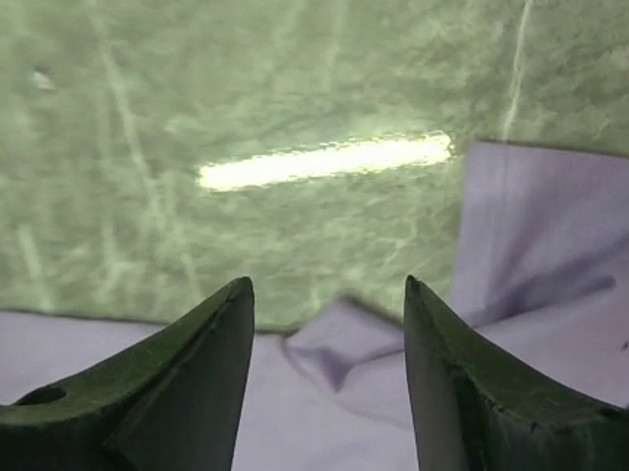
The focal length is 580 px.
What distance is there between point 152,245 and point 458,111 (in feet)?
0.556

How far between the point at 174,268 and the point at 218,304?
0.182 meters

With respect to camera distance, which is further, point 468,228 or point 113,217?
point 113,217

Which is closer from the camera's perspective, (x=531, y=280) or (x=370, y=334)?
(x=531, y=280)

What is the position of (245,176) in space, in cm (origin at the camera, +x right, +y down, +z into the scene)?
(-3.2, -2.8, 27.2)

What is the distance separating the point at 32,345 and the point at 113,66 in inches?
7.02

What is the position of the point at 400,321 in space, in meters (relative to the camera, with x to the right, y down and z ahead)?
(0.038, 0.038, 0.254)

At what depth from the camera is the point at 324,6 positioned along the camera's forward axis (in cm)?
24.0

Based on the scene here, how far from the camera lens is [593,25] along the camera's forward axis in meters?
0.199

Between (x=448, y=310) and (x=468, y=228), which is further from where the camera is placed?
(x=468, y=228)

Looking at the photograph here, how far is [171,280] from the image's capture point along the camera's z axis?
0.991 feet

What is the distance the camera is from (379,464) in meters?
0.272

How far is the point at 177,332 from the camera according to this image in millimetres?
108

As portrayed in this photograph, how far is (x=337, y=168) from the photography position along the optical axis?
0.827ft

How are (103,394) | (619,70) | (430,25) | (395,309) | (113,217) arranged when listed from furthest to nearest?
(113,217)
(395,309)
(430,25)
(619,70)
(103,394)

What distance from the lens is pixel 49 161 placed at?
322 mm

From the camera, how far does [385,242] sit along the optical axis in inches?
9.81

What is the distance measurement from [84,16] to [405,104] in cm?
17.5

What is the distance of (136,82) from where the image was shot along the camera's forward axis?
28.7 cm

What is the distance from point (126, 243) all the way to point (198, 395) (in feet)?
0.742

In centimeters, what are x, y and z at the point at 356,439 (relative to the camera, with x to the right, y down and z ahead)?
(2.0, 9.7, 27.5)

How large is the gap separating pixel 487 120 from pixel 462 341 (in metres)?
0.144

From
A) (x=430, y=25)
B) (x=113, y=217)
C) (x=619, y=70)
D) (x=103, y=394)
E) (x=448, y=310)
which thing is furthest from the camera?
(x=113, y=217)
